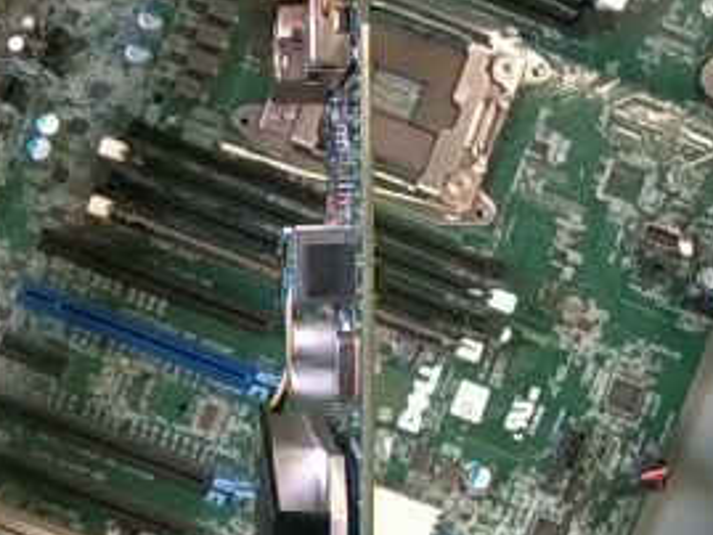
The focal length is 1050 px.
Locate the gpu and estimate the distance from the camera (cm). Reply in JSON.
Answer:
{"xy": [324, 332], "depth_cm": 16.3}

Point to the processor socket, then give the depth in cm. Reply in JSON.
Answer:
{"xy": [414, 117], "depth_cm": 38.6}

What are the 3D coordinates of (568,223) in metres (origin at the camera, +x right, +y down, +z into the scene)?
(0.077, -0.016, 0.396)

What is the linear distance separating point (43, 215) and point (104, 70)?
2.26 inches

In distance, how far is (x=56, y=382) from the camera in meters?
0.37

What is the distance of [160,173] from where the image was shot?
37.4 cm

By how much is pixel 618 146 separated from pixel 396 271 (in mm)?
94

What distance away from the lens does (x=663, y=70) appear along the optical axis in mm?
401

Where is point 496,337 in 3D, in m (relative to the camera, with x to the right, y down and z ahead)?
(0.050, 0.025, 0.385)

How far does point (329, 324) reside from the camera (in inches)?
6.37

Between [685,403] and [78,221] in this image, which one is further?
[685,403]

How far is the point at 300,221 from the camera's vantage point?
38.0 centimetres

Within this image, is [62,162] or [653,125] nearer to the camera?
[62,162]

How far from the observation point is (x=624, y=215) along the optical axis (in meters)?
0.40

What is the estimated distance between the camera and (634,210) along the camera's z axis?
1.311 feet

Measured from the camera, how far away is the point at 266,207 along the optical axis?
1.242 ft

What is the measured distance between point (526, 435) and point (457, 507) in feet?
0.12

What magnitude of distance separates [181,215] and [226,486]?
0.323 feet
